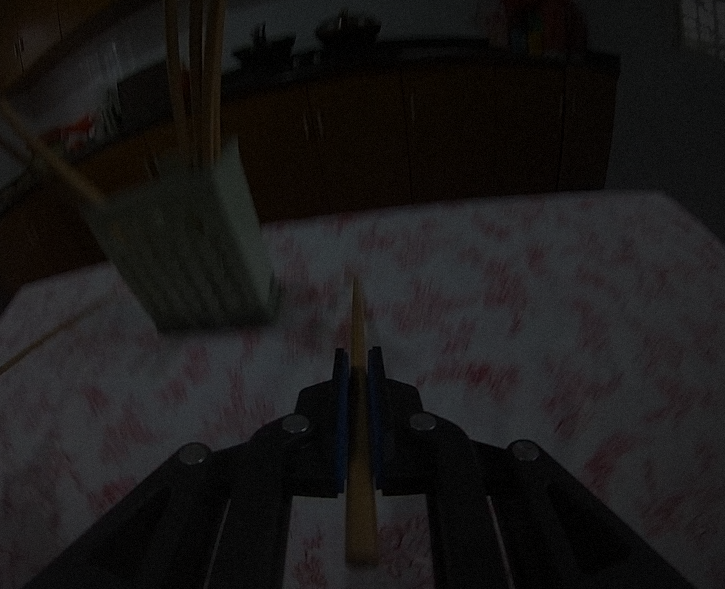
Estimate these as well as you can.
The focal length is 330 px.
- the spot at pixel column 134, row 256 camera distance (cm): 21.8
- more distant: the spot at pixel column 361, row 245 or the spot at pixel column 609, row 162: spot at pixel column 609, row 162
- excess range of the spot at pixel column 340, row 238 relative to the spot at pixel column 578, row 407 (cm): 18.4
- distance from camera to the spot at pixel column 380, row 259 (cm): 32.6
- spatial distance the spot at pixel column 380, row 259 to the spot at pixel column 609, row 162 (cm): 185.9
